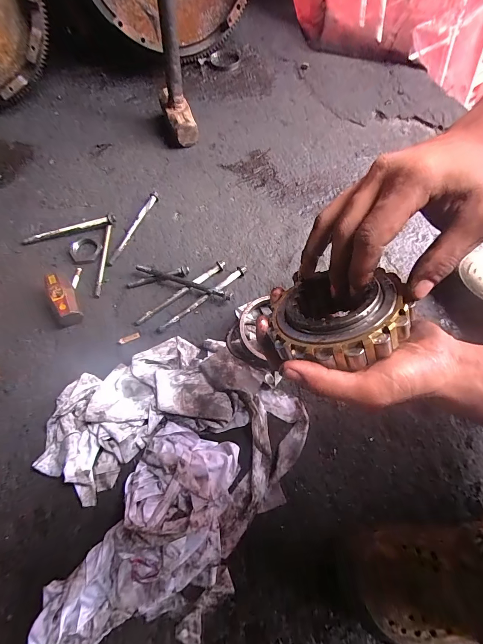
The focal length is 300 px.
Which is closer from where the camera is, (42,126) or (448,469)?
(448,469)

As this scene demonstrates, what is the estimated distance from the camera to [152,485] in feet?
1.326

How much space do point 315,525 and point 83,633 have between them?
1.034 ft

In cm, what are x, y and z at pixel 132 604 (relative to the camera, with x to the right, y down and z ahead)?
(-13.5, 35.1, 36.9)

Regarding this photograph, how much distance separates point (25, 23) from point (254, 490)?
106.5cm

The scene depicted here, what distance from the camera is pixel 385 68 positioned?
2.682ft

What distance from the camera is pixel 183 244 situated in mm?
616

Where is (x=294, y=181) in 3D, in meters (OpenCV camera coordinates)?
(0.122, -0.323, 0.682)

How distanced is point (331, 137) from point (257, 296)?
48.2 cm

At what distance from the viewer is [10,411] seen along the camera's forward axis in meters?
0.473

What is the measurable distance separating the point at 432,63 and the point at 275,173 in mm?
1158

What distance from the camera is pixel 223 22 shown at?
2.675 ft

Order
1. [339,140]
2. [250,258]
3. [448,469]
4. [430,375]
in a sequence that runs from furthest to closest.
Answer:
[339,140], [250,258], [448,469], [430,375]

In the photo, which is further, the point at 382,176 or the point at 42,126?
the point at 42,126

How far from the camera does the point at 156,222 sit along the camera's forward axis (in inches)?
25.01

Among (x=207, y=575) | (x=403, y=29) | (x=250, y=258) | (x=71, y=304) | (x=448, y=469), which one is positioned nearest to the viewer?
(x=207, y=575)

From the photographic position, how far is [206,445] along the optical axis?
45.3 centimetres

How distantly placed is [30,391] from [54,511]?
187 mm

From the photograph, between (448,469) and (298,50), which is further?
(298,50)

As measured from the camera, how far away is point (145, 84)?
2.703 feet

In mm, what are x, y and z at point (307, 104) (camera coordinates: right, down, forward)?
(174, -573, 781)

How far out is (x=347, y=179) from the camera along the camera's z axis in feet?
2.219

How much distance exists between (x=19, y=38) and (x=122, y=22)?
0.237 meters
